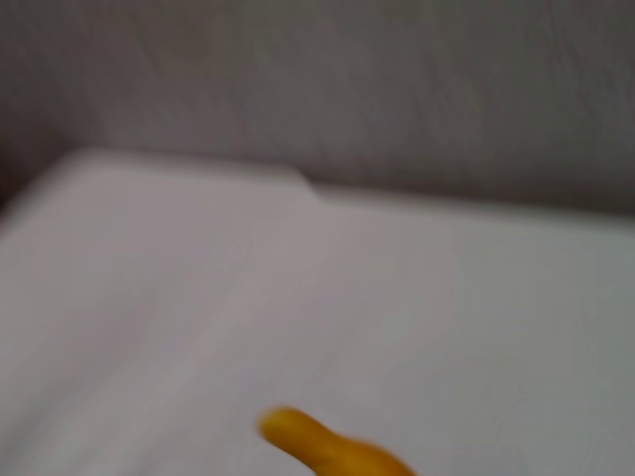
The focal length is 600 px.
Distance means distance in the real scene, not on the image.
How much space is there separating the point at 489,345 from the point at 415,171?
0.234 metres

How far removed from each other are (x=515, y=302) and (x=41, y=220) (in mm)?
584

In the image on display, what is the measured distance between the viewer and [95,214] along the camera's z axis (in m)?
0.728

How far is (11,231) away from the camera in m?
0.751

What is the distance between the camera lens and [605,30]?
0.447 m

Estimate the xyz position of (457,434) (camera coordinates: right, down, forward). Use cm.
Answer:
(8.4, 12.3, 38.0)

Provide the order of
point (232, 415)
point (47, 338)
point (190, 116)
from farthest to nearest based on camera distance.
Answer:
point (190, 116), point (47, 338), point (232, 415)

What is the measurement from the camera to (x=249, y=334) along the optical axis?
1.631ft

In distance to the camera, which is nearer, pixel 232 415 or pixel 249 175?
pixel 232 415

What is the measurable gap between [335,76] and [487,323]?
0.278m

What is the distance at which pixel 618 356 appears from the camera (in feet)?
1.296

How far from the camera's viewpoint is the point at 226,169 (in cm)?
73.0

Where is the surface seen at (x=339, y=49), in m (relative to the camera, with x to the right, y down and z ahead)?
(0.014, -0.176, 0.556)

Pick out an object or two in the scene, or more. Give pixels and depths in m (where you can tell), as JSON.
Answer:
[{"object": "banana", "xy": [327, 451]}, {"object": "desk", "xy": [298, 297], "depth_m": 0.518}]

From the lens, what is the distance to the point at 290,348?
47.3 cm

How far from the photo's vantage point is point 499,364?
413 millimetres

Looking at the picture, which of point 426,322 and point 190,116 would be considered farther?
point 190,116

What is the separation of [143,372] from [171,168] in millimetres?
349
